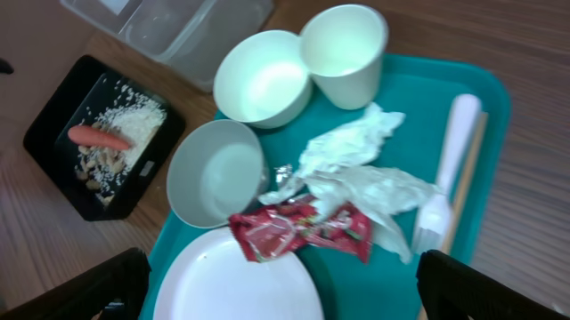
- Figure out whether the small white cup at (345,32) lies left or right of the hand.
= right
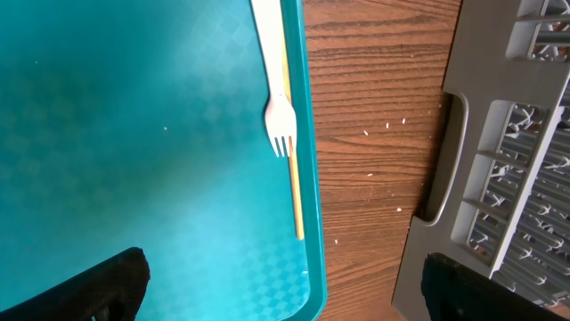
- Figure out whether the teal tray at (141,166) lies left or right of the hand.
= left
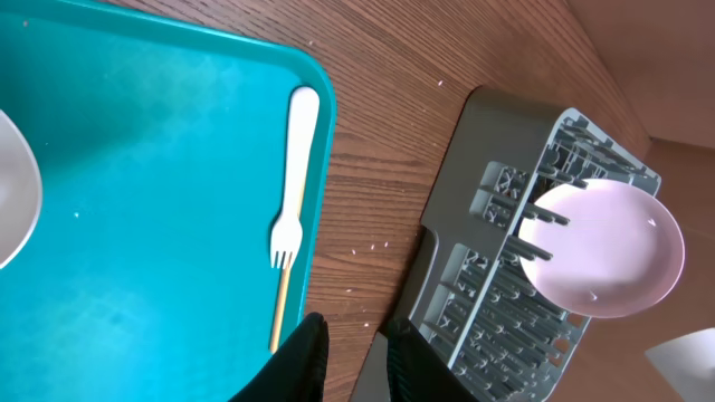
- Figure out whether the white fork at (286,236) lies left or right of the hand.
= left
